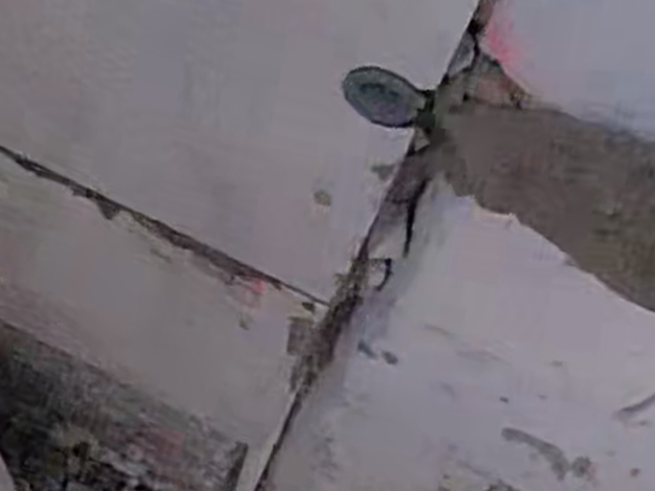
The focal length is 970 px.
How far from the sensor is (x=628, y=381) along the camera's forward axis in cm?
58.9

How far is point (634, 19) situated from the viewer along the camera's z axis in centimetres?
37.2

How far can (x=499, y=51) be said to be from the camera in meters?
0.411

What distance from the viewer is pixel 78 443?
137.6 centimetres

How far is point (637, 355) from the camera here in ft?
1.853

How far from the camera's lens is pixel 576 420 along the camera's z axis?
67.2cm

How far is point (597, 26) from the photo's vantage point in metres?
0.382
